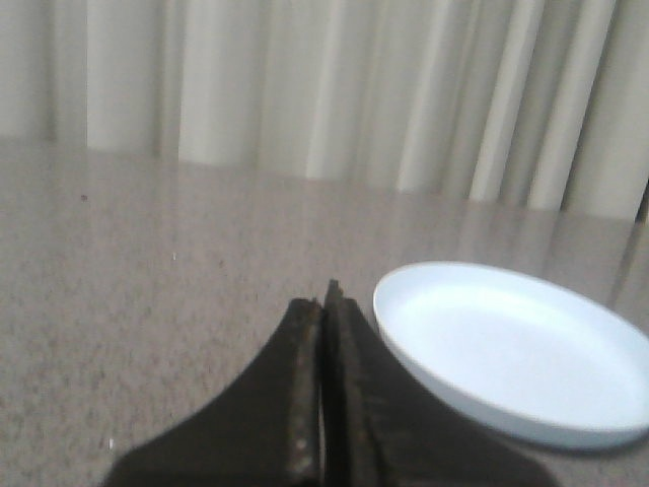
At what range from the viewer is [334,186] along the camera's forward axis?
69.6 cm

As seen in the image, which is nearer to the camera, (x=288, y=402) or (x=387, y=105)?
(x=288, y=402)

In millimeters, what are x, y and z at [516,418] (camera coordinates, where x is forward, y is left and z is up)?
(245, -93, -96)

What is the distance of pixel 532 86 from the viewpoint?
686 millimetres

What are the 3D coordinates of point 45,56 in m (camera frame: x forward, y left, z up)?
(0.676, 0.378, 0.222)

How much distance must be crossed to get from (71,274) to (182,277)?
7.4 centimetres

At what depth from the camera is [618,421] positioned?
0.274m

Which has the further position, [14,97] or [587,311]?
[14,97]

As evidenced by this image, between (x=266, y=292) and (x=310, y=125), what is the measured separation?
1.242ft

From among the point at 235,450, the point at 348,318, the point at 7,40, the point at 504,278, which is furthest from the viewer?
the point at 7,40

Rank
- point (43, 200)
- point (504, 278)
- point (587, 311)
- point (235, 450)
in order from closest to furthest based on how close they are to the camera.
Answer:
point (235, 450) → point (587, 311) → point (504, 278) → point (43, 200)

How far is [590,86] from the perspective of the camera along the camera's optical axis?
68.0 cm

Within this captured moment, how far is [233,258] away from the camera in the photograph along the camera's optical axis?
0.412 m

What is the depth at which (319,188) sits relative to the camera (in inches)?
26.47

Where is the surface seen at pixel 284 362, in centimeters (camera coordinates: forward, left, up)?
(8.7, 0.7, -2.5)

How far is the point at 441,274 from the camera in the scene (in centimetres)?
40.3

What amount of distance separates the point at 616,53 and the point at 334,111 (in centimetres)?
38.8

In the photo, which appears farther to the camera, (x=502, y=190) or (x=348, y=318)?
(x=502, y=190)

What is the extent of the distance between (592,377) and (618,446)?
0.062 m

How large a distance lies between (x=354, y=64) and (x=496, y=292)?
392 mm

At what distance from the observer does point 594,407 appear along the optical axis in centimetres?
28.5

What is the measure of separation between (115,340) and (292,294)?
12.6 centimetres

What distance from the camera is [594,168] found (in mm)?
728
